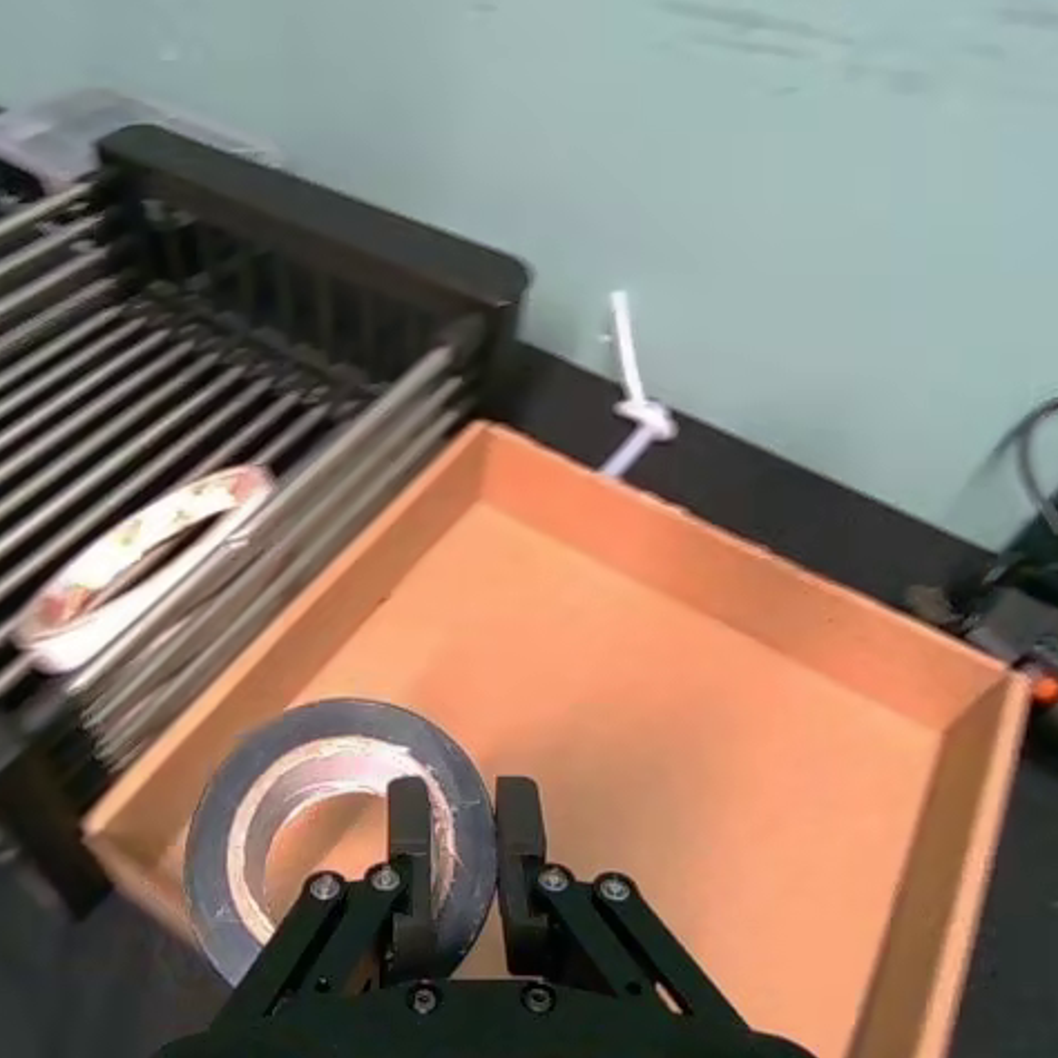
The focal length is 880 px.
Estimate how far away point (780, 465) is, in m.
0.38
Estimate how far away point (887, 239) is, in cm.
31.6
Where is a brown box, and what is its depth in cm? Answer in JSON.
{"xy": [746, 737], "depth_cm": 29.3}
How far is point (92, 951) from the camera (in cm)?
24.4
